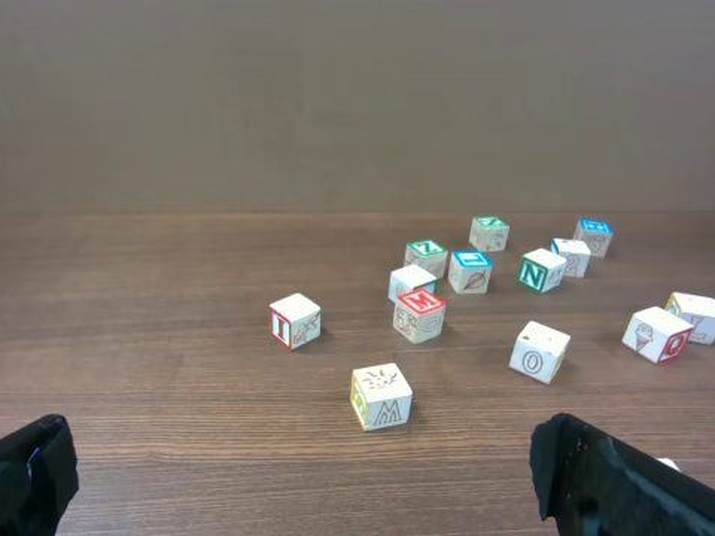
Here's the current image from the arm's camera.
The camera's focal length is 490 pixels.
Q1. If you tore the picture into two strips with a vertical tear separating the cream cube seen at column 693, row 307 from the pale wooden cube seen at column 382, row 395, which strip would the cream cube seen at column 693, row 307 be on, the right or left strip?
A1. right

Q2. Suppose a camera move to centre the cream cube seen at column 693, row 307 is too large. Which side of centre will the cream cube seen at column 693, row 307 end up on, left or right?
A2. left

Q3. Turn the image a quarter turn anticlockwise: which of the pale wooden cube seen at column 382, row 395 or the cream cube seen at column 693, row 307 is then nearer the left-hand edge?
A3. the cream cube

Q4. Splitting the photo into two halves along a vertical line through the gripper, is the pale wooden cube seen at column 382, row 395 missing from the left or right part?
A4. left

